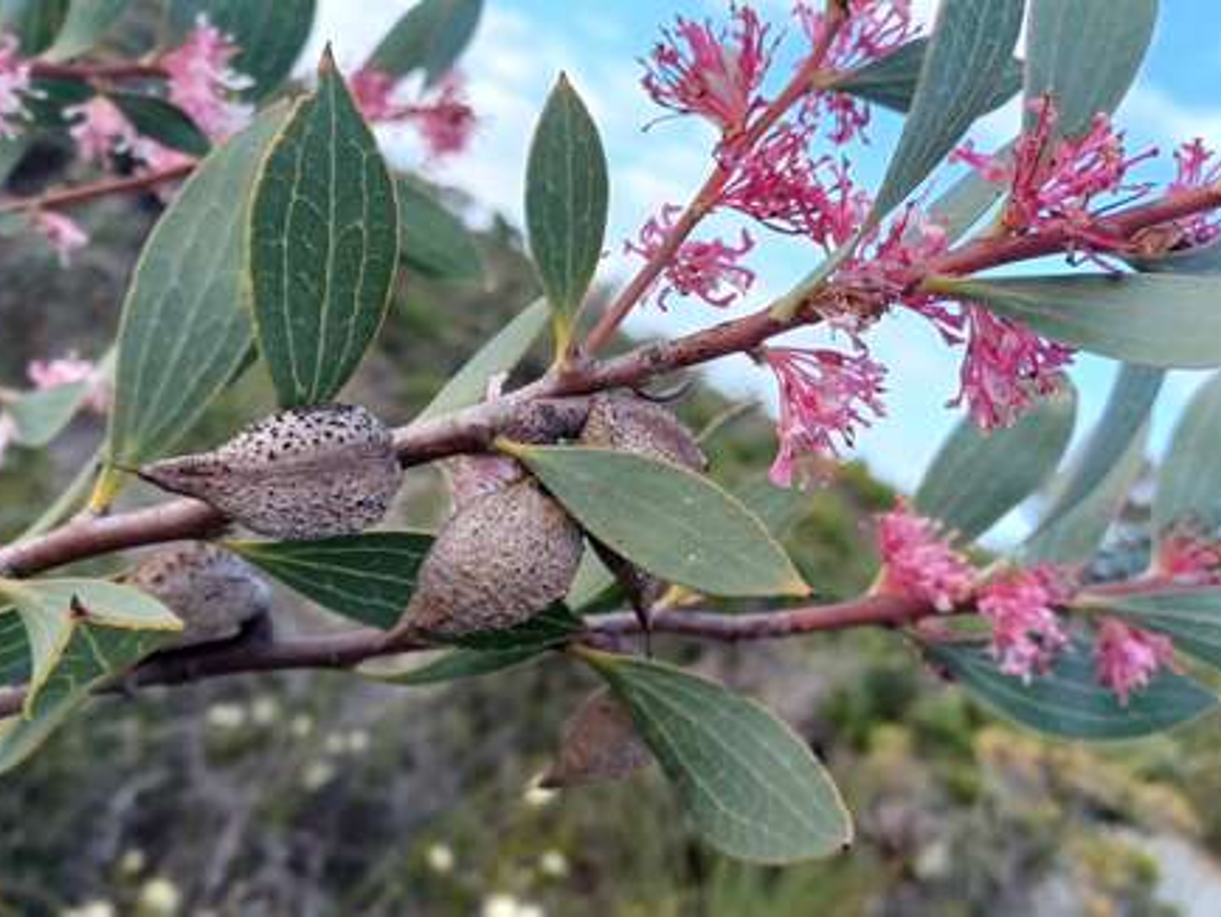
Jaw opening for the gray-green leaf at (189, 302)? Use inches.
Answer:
about 0.6 inches
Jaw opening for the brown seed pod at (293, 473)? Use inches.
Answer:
about 0.6 inches
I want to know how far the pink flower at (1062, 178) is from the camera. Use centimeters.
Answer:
about 24.8 centimeters
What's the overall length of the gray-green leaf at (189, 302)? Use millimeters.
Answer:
about 46 millimeters
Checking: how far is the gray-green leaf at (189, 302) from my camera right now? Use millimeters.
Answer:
about 275 millimeters
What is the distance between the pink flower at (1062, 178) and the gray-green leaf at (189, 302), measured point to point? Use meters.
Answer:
about 0.105 meters
